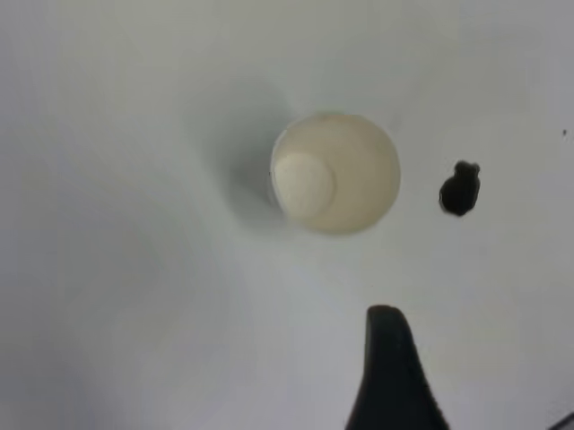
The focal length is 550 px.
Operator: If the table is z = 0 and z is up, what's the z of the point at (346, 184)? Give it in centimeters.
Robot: 2.6 centimeters.
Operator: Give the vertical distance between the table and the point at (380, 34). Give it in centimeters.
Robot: 0.0 centimeters.
